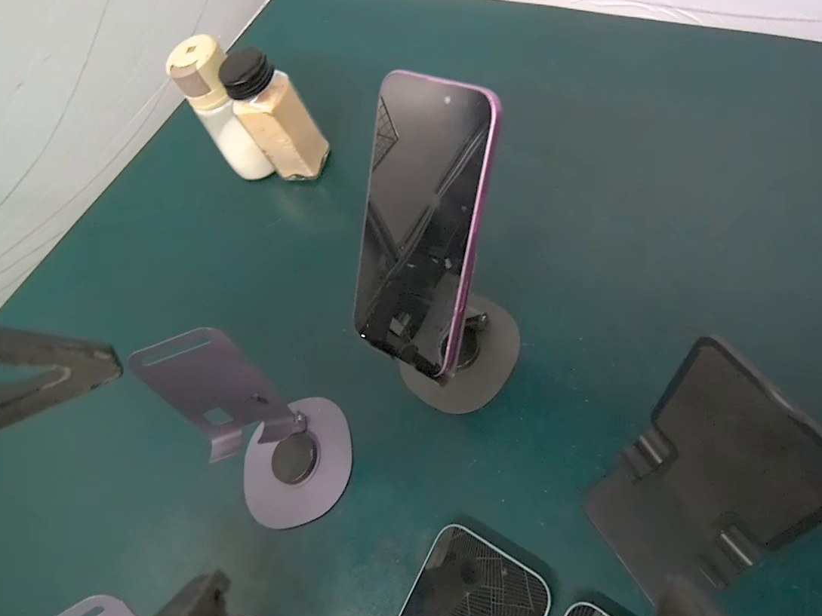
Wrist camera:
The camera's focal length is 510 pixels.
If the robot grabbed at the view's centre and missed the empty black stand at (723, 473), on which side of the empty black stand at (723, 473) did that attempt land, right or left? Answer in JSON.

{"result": "left"}

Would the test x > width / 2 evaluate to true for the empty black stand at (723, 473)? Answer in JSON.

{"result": "yes"}

